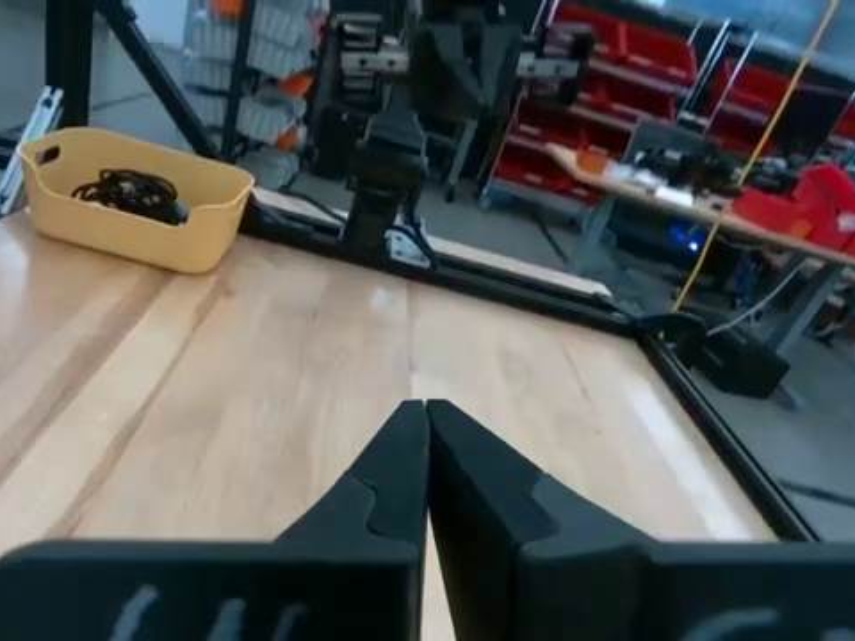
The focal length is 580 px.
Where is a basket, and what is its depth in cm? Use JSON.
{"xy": [65, 159], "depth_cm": 57.4}
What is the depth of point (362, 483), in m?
0.07
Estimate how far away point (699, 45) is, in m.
3.80
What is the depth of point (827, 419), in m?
2.60
